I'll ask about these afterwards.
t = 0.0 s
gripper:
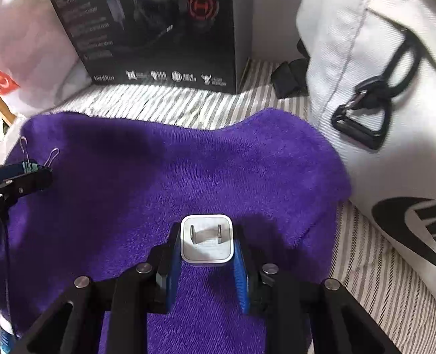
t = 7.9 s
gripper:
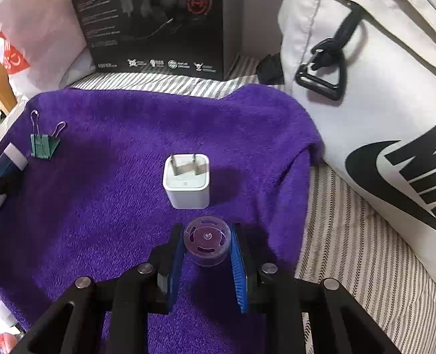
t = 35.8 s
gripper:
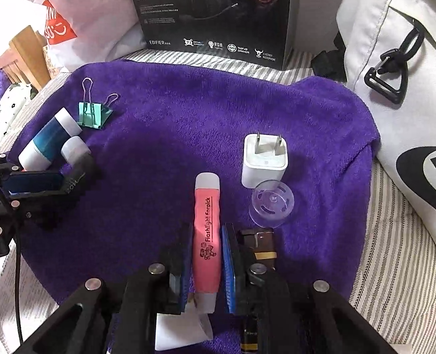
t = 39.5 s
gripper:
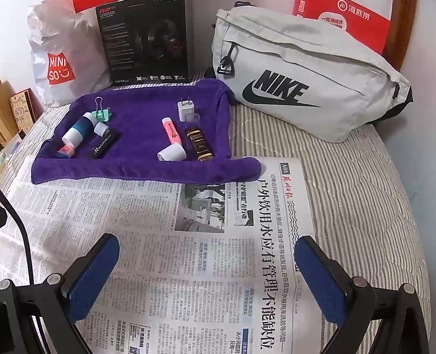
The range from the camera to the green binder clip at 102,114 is 356 millimetres.
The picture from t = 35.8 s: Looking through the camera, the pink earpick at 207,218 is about 120 millimetres away.
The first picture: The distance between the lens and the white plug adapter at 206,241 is 103 millimetres.
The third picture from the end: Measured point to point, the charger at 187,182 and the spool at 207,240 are 35 millimetres apart.
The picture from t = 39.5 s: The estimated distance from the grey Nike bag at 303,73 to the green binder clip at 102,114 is 385 millimetres.
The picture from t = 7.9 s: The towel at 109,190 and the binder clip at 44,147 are 109 millimetres apart.
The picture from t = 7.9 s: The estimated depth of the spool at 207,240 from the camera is 109 millimetres.
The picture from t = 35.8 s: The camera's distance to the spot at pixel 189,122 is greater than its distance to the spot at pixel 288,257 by 58 millimetres.
